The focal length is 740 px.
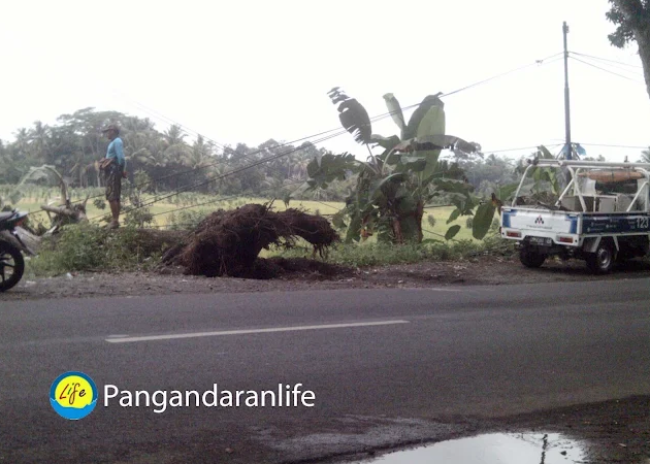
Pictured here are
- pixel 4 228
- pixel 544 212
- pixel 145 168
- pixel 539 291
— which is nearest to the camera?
pixel 4 228

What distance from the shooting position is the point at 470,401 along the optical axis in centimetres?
606

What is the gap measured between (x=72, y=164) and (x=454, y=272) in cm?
987

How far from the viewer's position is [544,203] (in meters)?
17.8

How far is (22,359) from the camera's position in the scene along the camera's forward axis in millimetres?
6208

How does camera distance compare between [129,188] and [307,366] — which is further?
[129,188]

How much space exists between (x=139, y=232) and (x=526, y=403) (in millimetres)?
8924

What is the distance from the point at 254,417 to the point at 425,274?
9231 millimetres

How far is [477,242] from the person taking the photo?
1866 cm

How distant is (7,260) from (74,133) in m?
9.44

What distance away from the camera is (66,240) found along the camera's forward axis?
12512mm

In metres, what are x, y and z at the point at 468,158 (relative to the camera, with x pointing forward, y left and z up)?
(29.33, -5.73, 2.94)

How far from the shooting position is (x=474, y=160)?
34.0 metres

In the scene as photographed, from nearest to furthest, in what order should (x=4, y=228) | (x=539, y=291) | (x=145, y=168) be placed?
(x=4, y=228) < (x=539, y=291) < (x=145, y=168)

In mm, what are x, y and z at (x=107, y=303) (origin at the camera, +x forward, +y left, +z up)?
(9217, 2715, -897)

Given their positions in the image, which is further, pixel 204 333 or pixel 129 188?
pixel 129 188

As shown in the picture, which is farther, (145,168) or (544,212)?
(145,168)

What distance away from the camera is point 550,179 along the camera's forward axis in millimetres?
19892

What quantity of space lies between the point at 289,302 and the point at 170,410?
475cm

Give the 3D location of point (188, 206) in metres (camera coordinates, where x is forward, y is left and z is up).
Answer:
(18.96, 3.52, 0.65)

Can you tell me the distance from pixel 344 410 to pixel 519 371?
7.36 ft

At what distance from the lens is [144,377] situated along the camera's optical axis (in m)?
5.86

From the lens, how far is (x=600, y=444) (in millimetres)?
5265
